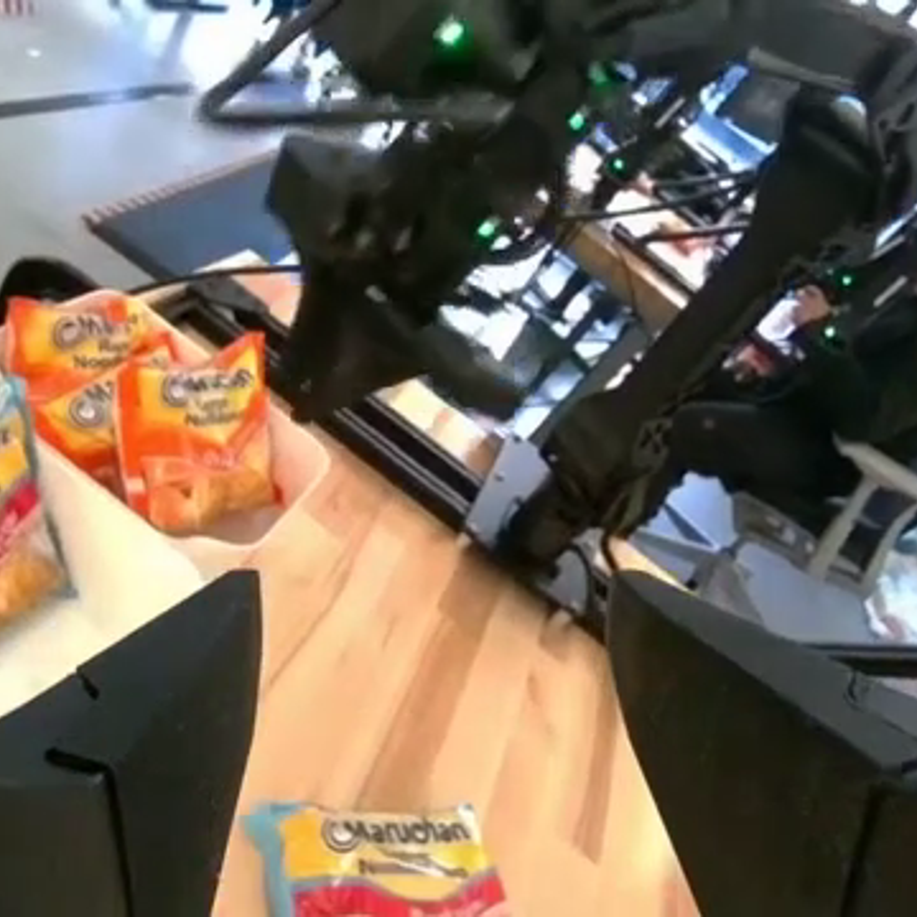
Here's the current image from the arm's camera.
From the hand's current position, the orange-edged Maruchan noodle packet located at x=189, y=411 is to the left.
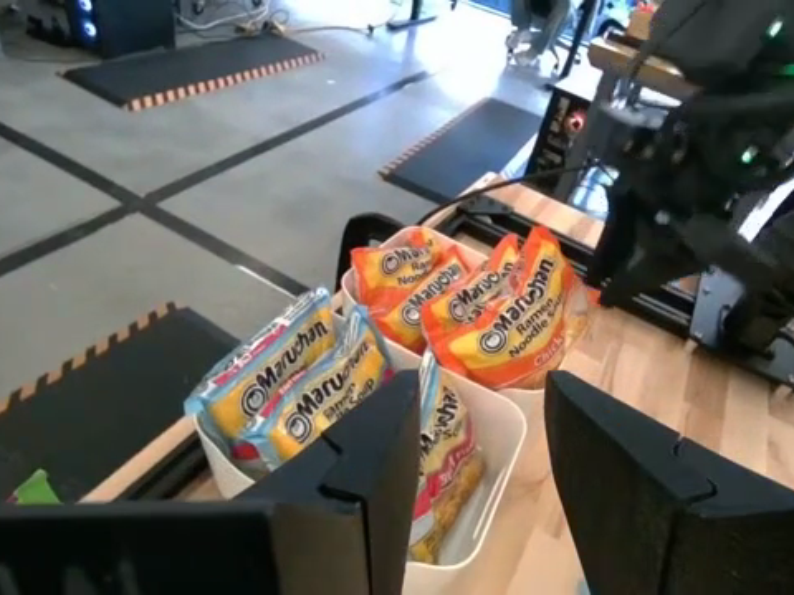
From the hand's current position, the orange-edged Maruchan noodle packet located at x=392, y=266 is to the left.
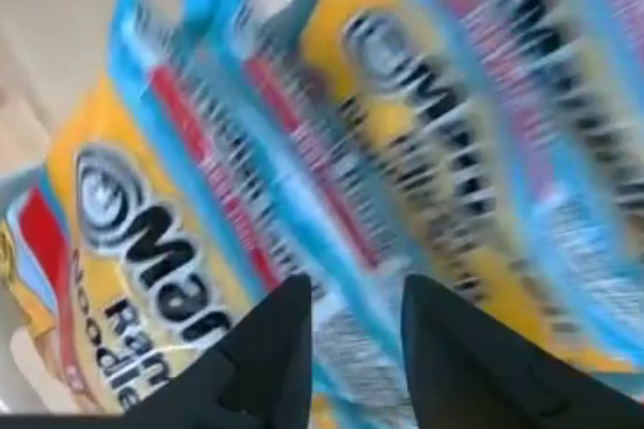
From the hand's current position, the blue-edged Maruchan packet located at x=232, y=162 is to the left.
